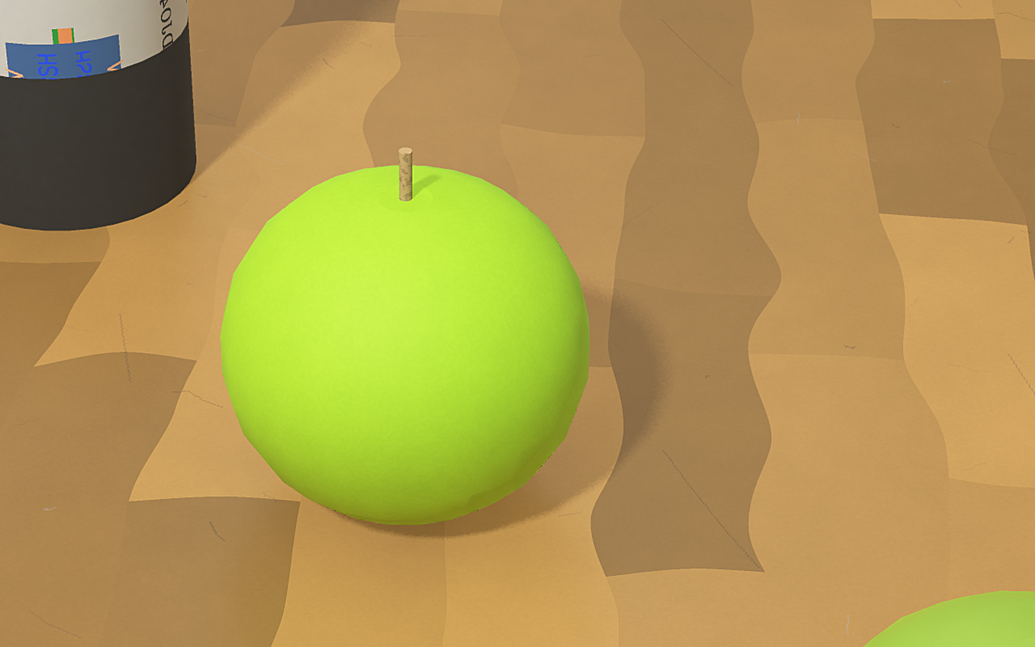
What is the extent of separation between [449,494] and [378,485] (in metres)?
0.01

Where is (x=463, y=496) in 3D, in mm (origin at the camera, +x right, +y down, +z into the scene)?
(-10, 32, 461)

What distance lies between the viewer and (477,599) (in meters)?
0.47

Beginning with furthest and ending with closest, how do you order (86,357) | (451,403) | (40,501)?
1. (86,357)
2. (40,501)
3. (451,403)

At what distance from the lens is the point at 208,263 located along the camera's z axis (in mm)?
563

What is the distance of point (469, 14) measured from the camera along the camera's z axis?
0.67 m

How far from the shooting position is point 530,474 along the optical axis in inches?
18.58

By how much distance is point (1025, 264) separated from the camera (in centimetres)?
57.1

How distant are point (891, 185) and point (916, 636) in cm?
24.5

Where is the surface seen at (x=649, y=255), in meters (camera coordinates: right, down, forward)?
(0.031, -0.016, 0.570)

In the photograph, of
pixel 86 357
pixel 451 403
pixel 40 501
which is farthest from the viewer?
pixel 86 357

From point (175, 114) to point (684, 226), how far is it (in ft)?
0.40

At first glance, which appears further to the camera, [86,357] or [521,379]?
[86,357]

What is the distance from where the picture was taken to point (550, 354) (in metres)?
0.46

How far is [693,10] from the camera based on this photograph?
0.68 m

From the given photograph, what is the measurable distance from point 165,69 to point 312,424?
0.15 m

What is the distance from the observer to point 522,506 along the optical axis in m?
0.49

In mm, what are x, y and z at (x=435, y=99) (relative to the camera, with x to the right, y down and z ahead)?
(-21, -57, 630)

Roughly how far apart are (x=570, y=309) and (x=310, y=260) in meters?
0.05

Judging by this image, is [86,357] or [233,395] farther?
[86,357]

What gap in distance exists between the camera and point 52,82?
552mm

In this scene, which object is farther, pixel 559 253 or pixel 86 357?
pixel 86 357
